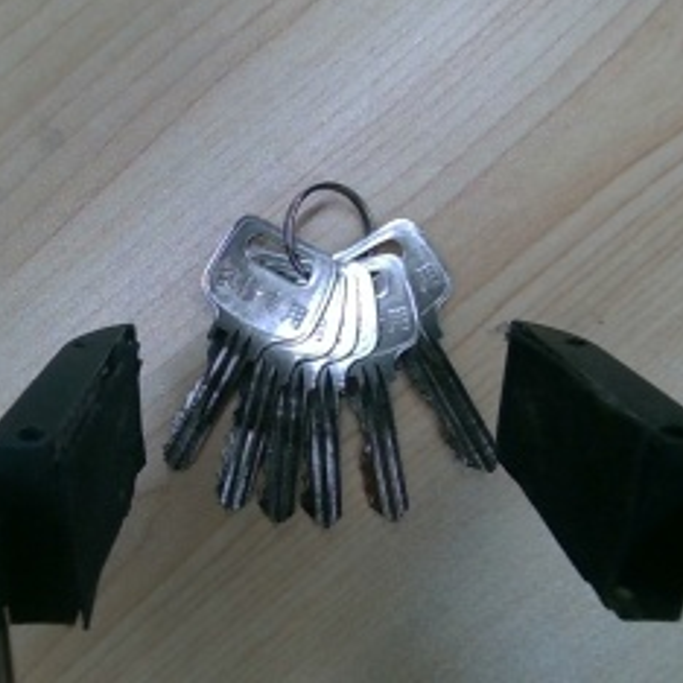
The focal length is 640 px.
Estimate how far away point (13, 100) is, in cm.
13.2
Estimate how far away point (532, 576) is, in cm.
12.5
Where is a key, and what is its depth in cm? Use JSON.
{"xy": [267, 307], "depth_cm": 12.4}
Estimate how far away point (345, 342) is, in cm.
12.4
